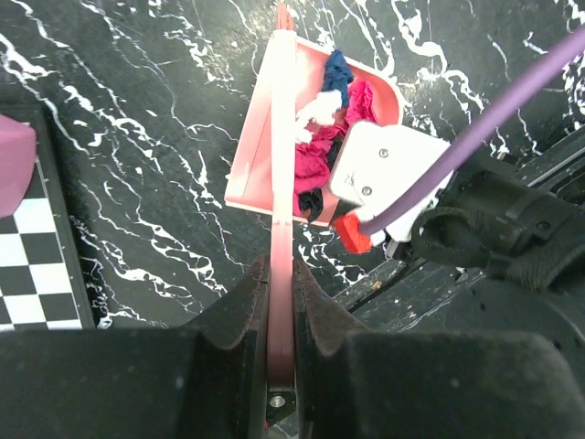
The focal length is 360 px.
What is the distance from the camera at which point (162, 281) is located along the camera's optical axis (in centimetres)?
41.3

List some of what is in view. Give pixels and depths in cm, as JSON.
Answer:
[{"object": "pink sweeper", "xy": [281, 137], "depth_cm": 14.1}]

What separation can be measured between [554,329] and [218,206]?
12.39 inches

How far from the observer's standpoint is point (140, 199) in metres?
0.376

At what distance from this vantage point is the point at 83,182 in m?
0.364

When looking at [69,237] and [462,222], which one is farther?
[69,237]

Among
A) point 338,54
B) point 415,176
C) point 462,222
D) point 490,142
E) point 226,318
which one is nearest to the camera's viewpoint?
point 226,318

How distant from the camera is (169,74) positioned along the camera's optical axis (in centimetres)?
33.5

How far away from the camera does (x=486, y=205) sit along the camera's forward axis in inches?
8.00

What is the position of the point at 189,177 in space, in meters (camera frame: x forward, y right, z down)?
(0.372, -0.100, -0.046)

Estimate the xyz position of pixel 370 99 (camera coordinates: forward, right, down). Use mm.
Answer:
(303, 72, -105)

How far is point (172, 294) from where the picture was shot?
420mm

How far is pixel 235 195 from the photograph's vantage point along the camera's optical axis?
0.318 meters

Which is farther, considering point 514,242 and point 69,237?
point 69,237

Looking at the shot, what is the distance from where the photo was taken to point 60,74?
12.85 inches

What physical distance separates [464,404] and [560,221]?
192 millimetres

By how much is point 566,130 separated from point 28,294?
0.612 metres

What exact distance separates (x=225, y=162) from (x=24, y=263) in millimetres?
234
